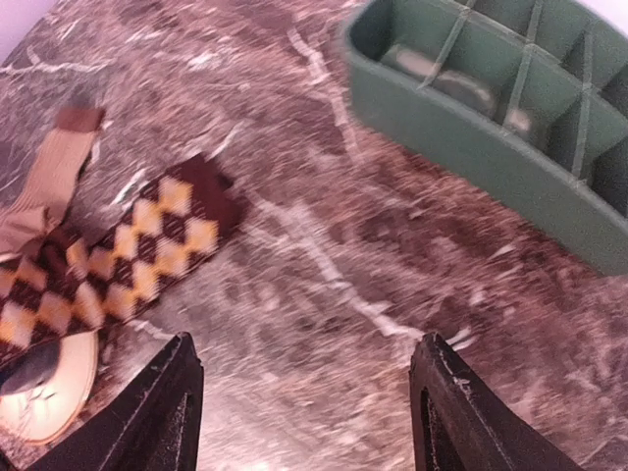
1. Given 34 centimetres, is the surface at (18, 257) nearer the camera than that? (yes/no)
Yes.
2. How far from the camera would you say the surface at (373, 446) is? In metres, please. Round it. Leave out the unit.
0.20
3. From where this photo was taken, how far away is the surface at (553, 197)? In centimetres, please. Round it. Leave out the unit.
18
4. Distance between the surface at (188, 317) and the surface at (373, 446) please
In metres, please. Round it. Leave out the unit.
0.16
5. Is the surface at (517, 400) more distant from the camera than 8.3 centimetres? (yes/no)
Yes.
